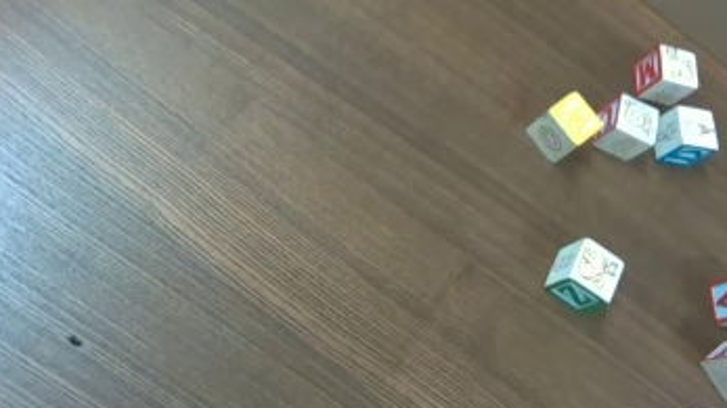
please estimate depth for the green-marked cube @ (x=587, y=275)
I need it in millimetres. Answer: 404
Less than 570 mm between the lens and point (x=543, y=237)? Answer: yes
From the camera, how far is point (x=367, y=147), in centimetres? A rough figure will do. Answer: 43
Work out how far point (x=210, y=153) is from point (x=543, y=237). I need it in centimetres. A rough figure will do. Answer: 22
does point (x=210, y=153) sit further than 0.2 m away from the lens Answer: yes
